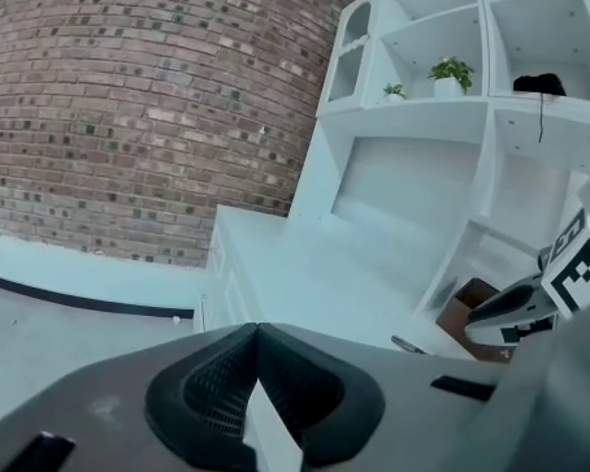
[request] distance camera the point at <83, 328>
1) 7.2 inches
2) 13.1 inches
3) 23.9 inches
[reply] 3
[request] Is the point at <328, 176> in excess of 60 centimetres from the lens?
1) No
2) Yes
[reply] 2
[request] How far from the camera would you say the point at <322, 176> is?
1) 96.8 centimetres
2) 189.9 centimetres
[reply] 1
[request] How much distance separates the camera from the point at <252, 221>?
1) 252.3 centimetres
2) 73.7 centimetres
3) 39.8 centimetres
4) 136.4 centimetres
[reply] 2
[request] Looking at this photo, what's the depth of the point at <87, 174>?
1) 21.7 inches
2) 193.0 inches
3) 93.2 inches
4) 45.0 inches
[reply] 1
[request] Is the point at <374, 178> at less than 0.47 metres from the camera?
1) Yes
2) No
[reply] 2
